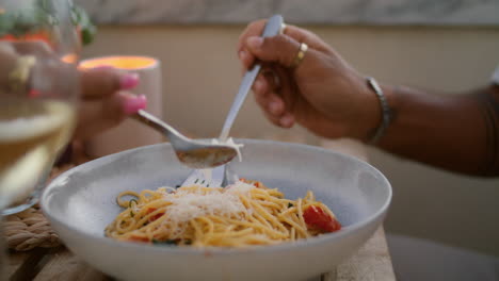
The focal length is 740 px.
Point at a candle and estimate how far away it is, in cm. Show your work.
Position in the image: (129, 127)
Endpoints: (121, 150), (139, 55)
Size in the image = sqrt((139 - 121)^2 + (150 - 55)^2) = 97 px
Real size ≈ 8.9 cm
Depth = focal length * real size / size in the image = 740 * 8.9 / 97 = 67.9 cm
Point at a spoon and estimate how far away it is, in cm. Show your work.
Position in the image: (190, 146)
Endpoints: (131, 116), (227, 162)
Size in the image = sqrt((227 - 131)^2 + (162 - 116)^2) = 106 px
Real size ≈ 7.7 cm
Depth = focal length * real size / size in the image = 740 * 7.7 / 106 = 53.8 cm
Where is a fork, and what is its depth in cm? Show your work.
Position in the image: (234, 111)
Endpoints: (206, 185), (276, 15)
Size in the image = sqrt((276 - 206)^2 + (185 - 15)^2) = 184 px
Real size ≈ 14.6 cm
Depth = focal length * real size / size in the image = 740 * 14.6 / 184 = 58.7 cm
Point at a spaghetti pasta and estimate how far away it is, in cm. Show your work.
Position in the image: (219, 216)
Endpoints: (106, 229), (334, 216)
Size in the image = sqrt((334 - 106)^2 + (229 - 216)^2) = 228 px
Real size ≈ 15.5 cm
Depth = focal length * real size / size in the image = 740 * 15.5 / 228 = 50.3 cm
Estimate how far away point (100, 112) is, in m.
0.494
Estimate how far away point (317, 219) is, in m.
0.507
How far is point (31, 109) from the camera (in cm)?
35.1
